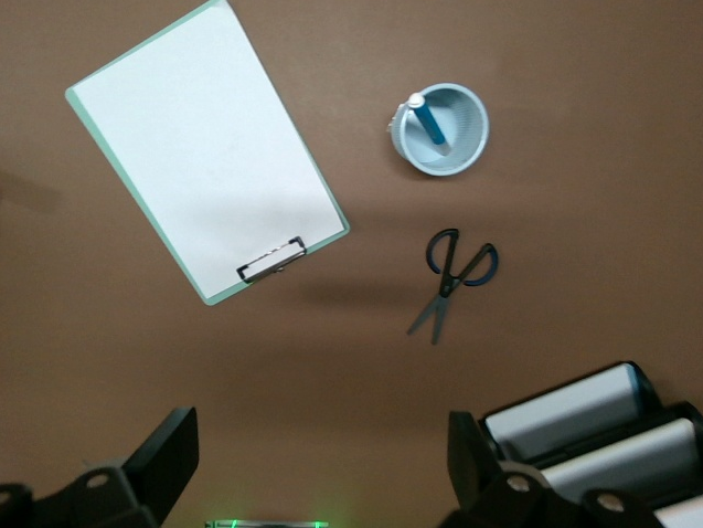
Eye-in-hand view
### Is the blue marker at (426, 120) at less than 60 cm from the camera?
yes

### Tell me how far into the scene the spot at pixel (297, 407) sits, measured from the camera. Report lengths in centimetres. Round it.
62 cm

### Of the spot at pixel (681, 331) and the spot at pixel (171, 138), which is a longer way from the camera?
the spot at pixel (681, 331)

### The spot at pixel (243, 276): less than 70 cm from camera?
yes

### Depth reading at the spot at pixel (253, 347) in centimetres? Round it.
60 cm

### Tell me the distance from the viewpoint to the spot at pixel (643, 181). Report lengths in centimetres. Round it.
54 cm

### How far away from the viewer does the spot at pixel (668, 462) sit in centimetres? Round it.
55 cm

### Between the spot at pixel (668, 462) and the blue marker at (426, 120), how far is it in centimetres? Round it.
54 cm

